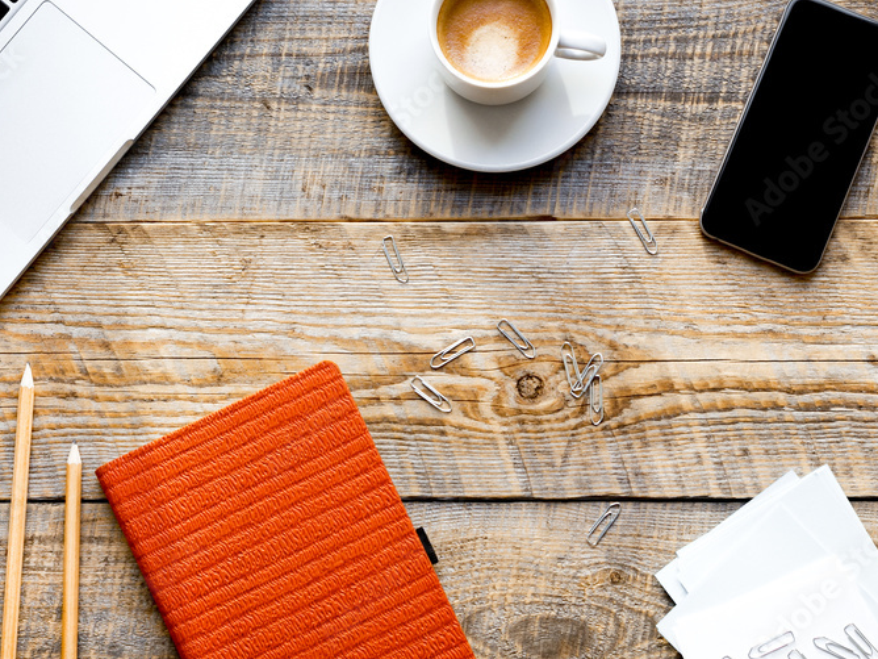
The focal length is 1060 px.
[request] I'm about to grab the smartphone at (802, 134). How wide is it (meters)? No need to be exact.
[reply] 0.07 m.
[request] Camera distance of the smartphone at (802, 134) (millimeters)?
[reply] 571 mm.
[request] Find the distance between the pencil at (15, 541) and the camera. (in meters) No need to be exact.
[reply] 0.56 m.
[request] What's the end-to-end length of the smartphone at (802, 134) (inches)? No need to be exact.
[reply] 6 in.
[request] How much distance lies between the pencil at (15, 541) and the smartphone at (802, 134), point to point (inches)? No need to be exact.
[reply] 18 in.
